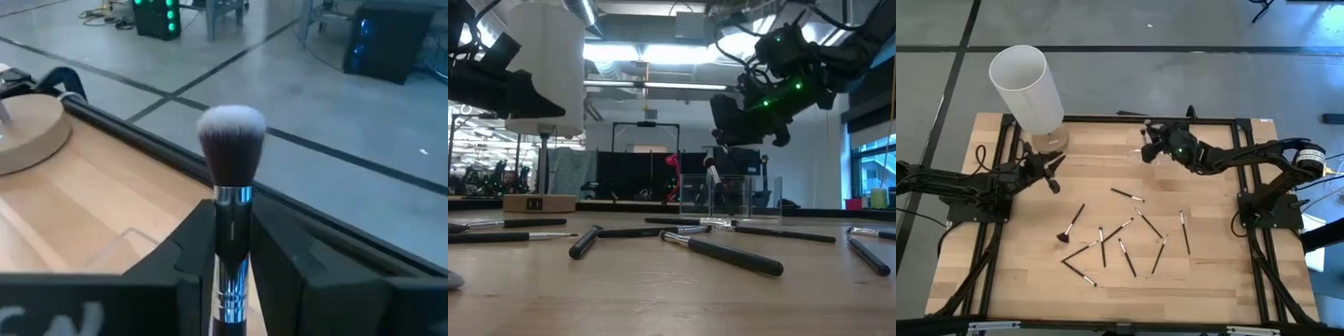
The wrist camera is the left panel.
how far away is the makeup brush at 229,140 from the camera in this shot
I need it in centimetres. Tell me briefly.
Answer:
Measured from the camera, the makeup brush at 229,140 is 9.0 cm away.
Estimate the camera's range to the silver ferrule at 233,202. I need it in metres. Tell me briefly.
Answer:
In camera coordinates, the silver ferrule at 233,202 has a depth of 0.094 m.
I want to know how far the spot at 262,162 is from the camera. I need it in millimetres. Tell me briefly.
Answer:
Measured from the camera, the spot at 262,162 is 1619 mm away.
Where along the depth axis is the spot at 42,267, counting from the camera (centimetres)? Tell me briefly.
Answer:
The spot at 42,267 has a depth from the camera of 24.9 cm.
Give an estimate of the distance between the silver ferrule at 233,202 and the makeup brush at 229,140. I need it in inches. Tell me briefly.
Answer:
Straight-line distance, the silver ferrule at 233,202 to the makeup brush at 229,140: 0.8 in.
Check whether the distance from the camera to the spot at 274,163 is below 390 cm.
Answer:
yes
